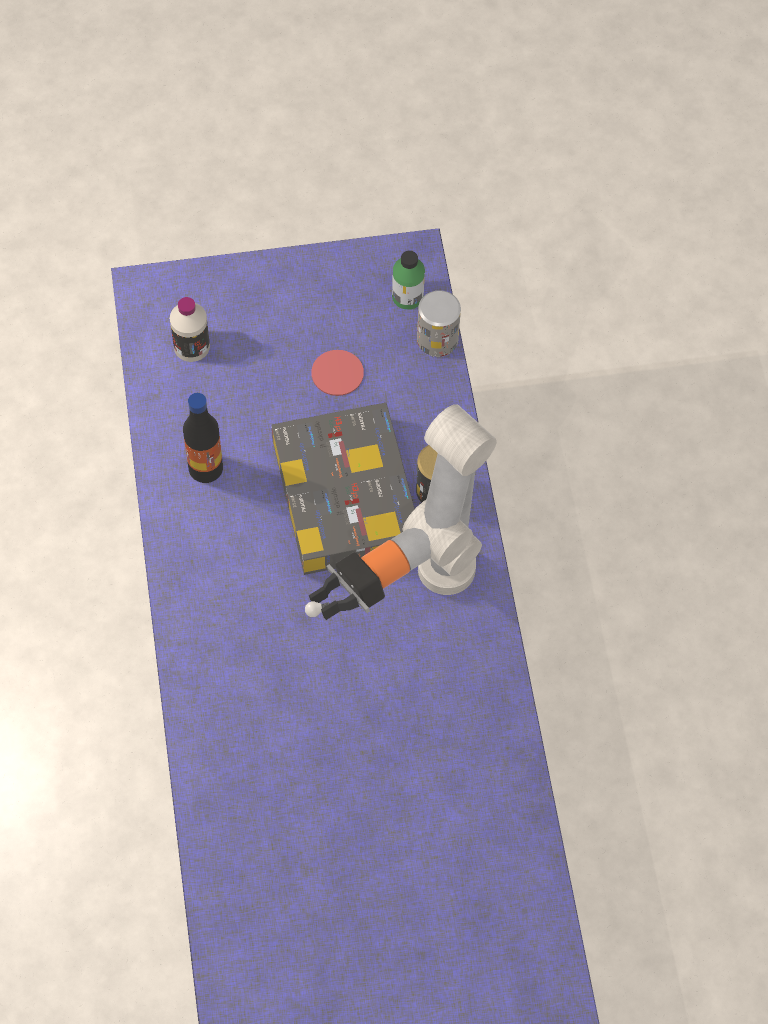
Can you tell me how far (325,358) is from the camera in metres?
3.80

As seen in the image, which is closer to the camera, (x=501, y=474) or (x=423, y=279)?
(x=423, y=279)

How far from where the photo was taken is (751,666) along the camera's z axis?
4255 millimetres

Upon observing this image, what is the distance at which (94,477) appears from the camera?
4.43 metres

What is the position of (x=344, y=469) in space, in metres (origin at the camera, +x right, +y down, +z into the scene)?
(-0.067, -0.072, 3.638)

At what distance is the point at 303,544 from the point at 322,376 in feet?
1.19

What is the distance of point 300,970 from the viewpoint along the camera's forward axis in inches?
130.01

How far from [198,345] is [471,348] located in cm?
97.5

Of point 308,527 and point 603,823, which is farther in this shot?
point 603,823

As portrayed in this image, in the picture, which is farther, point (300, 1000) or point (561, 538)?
point (561, 538)

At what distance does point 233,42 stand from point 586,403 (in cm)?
123.4

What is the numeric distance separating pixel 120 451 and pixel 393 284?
2.956 ft

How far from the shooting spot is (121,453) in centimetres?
445.6

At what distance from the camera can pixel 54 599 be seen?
4.30m

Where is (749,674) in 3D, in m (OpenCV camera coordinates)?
(0.725, 0.322, 4.247)

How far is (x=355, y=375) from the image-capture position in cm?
378.5

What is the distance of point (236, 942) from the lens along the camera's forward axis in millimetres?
3321
